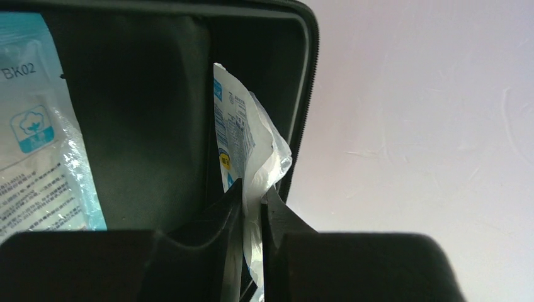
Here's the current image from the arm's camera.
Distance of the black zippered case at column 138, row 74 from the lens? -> 15.6 cm
